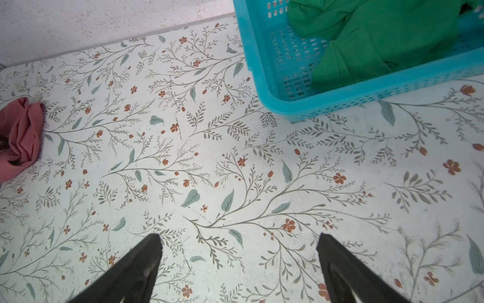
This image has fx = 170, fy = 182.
If the basket at (283, 57) moves to the left, does it get farther from the gripper? Format: JSON
Answer:
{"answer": false}
Is your hand currently to the left of the ribbed green cloth at (389, 36)? Format: JSON
Answer:
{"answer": true}
Suppose the gripper extends 20in forward. Do the fingertips end up short of the point level with the basket at (283, 57)? Format: JSON
Answer:
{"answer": false}
Is the gripper's fingertip position past the ribbed green cloth at (389, 36) after moving 4in forward? Format: JSON
Answer:
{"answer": false}
